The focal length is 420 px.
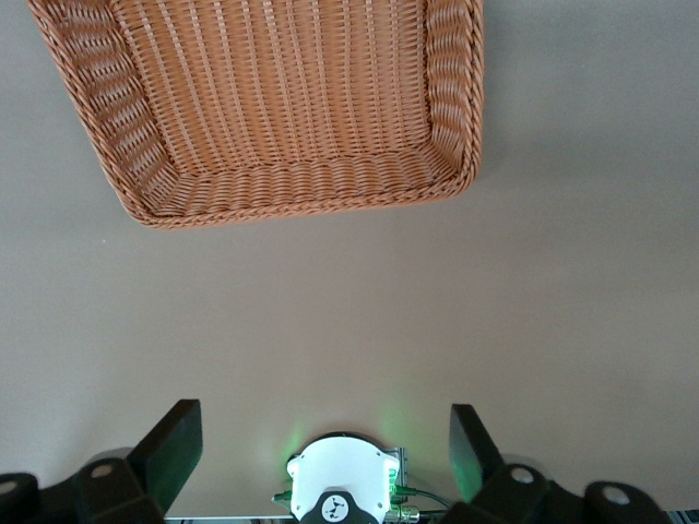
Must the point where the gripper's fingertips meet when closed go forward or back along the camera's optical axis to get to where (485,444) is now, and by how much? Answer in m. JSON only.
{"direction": "back", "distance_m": 0.044}

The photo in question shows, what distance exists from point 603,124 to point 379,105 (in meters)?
0.226

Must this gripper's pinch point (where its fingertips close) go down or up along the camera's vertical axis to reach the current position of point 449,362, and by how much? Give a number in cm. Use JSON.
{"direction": "down", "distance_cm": 7.2}

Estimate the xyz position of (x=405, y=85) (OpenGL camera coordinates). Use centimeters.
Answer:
(5.0, 17.1, -39.9)

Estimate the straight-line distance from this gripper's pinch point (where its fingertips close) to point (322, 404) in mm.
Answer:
502

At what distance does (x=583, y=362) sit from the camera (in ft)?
1.926

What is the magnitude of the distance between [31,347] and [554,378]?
0.748 metres

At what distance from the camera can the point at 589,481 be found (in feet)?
2.405

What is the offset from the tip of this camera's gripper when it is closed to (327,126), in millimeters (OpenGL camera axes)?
(-15, 203, -257)

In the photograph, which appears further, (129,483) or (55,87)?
(55,87)

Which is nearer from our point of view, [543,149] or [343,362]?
[543,149]

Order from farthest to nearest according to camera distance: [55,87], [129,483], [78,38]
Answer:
[55,87] → [78,38] → [129,483]

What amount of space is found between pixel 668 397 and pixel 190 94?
0.752 m

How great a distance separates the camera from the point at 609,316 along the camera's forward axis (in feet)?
1.784

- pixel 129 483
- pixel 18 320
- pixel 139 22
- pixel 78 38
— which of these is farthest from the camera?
pixel 18 320

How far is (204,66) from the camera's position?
39.4 cm

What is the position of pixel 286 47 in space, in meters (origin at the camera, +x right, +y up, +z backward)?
(-0.061, 0.201, -0.385)

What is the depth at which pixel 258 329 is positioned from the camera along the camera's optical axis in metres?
0.569

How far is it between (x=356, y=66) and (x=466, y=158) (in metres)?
0.134

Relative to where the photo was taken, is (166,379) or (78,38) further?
(166,379)

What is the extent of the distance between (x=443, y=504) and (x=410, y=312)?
424 mm

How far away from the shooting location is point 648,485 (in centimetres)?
73.3

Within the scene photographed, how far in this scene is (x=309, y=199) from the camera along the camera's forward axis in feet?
1.355

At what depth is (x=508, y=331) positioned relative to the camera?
560mm

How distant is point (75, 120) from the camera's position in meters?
0.430

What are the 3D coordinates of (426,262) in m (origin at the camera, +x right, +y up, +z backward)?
(0.088, 0.005, -0.508)

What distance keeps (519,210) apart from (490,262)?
7.1cm
